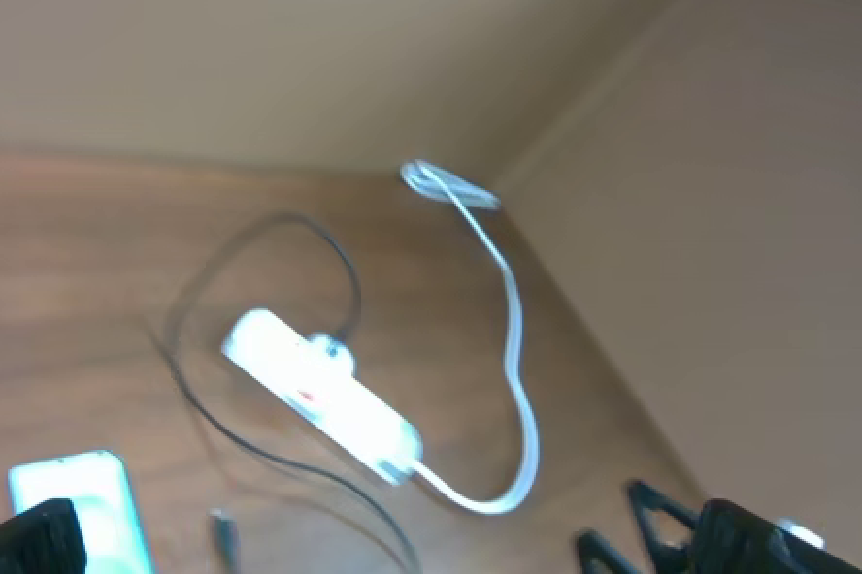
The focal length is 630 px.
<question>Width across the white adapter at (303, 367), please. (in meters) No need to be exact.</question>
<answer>0.07 meters</answer>
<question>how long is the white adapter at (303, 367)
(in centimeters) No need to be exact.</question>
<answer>21 centimeters</answer>
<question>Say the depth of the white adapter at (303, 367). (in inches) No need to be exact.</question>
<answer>22 inches</answer>
